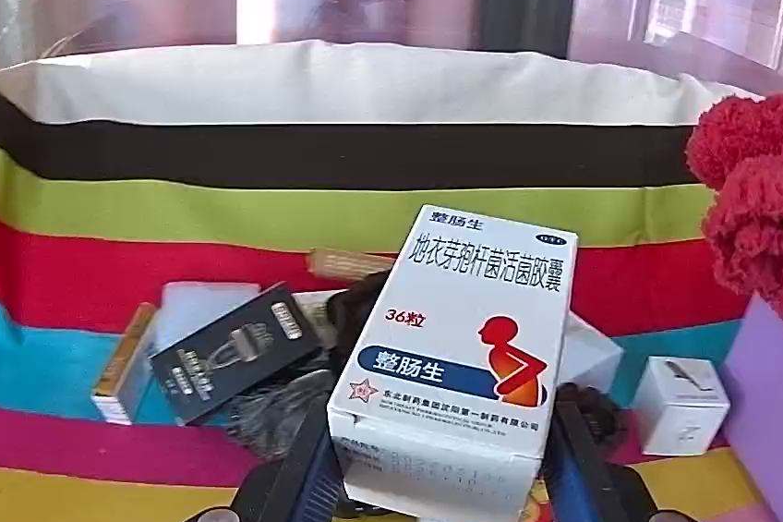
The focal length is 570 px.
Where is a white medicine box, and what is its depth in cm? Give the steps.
Pixel: (460, 361)
Endpoints: (352, 351), (555, 392)
Size in pixels = √((555 - 352)² + (392 - 351)²) = 207 px
Real size ≈ 4.0 cm
Depth = focal length × real size / size in pixels = 570 × 4.0 / 207 = 11.0 cm
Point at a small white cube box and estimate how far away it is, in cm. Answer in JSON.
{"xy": [681, 403], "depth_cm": 27.3}
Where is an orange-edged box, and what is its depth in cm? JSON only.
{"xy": [123, 380], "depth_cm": 26.3}
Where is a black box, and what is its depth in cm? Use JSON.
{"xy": [238, 361], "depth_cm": 26.1}
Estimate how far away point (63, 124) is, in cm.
34.2
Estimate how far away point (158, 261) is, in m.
0.338
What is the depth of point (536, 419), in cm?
10.0
